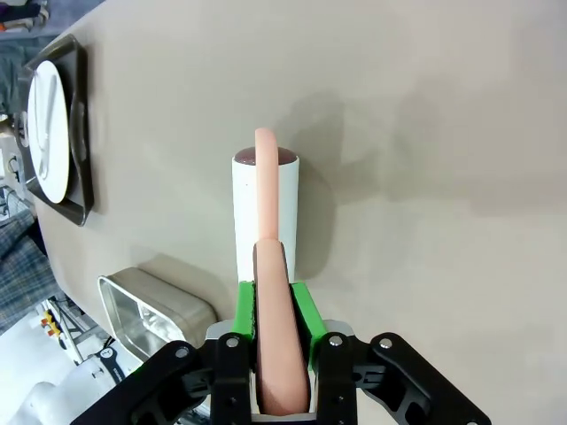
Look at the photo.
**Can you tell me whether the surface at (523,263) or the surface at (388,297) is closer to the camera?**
the surface at (523,263)

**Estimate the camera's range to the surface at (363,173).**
roughly 21 centimeters

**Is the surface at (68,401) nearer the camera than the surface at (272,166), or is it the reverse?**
the surface at (272,166)

